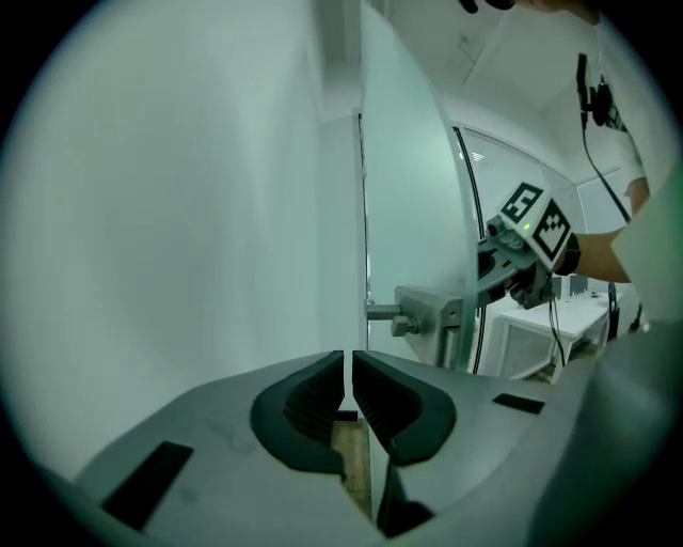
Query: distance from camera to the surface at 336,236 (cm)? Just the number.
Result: 97.2
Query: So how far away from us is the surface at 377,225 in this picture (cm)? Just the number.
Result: 98.9
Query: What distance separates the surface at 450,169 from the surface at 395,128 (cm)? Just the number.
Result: 55.8
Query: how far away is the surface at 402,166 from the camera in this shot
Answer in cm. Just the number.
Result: 101.5
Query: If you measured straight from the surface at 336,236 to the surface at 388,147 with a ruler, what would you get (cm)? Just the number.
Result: 80.7
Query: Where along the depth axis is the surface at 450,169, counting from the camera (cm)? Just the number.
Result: 104.2
